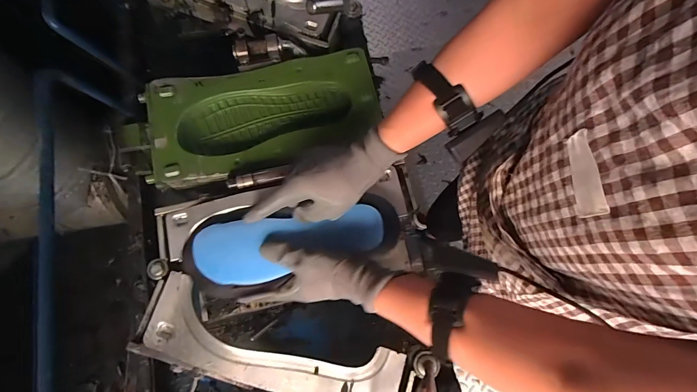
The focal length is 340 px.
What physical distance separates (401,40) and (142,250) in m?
1.436

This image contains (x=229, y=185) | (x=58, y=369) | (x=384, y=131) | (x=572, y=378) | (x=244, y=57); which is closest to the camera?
(x=572, y=378)

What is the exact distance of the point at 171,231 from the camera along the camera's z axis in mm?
490

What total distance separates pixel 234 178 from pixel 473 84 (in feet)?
1.112

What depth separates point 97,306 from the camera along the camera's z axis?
3.834ft

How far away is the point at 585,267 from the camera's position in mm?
271

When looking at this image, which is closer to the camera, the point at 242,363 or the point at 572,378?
the point at 572,378

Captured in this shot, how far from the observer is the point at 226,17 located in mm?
594

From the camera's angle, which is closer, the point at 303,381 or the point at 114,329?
the point at 303,381

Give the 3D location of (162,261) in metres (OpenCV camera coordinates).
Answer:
(-0.265, 0.093, 0.489)

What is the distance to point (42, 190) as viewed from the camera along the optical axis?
2.530 feet

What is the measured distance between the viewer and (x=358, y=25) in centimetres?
63.5

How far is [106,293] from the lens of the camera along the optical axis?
119.3 centimetres

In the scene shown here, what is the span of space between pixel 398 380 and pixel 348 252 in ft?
0.593

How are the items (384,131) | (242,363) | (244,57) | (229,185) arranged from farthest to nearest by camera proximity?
1. (244,57)
2. (229,185)
3. (242,363)
4. (384,131)

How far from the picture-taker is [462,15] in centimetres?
165.6

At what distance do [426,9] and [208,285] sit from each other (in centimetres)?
168.9

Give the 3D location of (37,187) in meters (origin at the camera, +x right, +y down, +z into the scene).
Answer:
(-0.696, -0.018, 0.767)

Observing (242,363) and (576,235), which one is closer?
(576,235)

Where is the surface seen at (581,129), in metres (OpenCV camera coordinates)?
(0.162, -0.047, 0.239)

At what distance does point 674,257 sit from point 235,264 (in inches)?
16.60

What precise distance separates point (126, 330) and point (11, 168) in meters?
0.771

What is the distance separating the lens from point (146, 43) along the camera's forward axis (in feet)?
2.510
